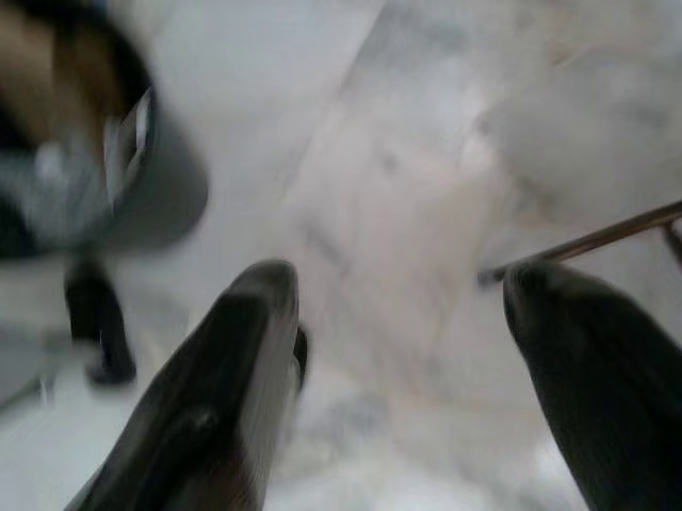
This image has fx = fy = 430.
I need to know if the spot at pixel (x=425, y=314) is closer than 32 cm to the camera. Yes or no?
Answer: no
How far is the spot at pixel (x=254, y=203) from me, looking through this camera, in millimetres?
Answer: about 676 mm
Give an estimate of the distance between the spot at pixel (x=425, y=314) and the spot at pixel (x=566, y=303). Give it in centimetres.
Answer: about 60.7 cm
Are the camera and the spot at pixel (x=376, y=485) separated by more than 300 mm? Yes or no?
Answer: yes
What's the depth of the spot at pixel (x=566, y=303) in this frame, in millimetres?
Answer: about 75 mm
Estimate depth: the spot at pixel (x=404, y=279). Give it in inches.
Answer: about 26.5 in
